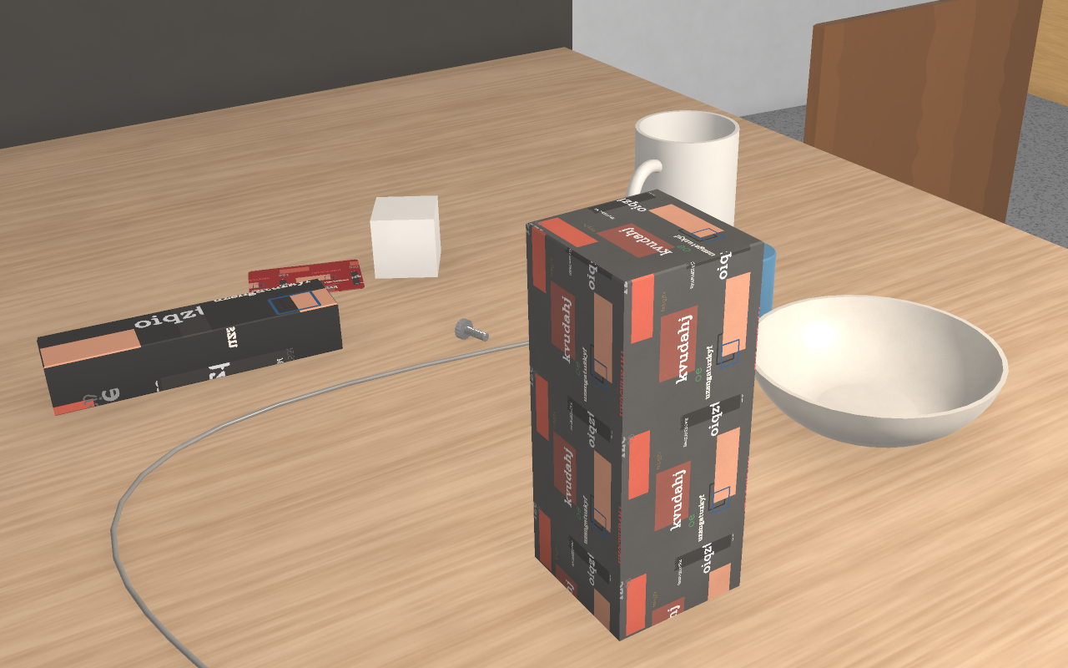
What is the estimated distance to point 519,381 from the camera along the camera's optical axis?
797 mm

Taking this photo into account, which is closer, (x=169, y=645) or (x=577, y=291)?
(x=577, y=291)

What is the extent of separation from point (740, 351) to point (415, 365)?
0.320 meters

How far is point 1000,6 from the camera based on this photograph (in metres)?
2.607

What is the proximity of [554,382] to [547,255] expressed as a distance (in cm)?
6.3

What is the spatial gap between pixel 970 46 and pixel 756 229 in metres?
1.844

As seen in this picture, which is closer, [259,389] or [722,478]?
[722,478]

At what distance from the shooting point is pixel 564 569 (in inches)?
23.95

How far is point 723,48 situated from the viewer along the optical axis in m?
3.846

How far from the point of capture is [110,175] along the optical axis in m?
1.156

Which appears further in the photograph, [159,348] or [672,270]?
[159,348]

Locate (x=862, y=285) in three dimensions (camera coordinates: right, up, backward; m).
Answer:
(0.245, 0.036, -0.911)

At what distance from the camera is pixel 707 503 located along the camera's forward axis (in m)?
0.572

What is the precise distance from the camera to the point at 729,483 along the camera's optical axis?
575 mm

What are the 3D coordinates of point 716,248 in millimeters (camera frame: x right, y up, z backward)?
(77, 36, -517)

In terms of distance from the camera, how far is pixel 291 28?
1.339 meters

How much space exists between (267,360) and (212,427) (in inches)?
3.10
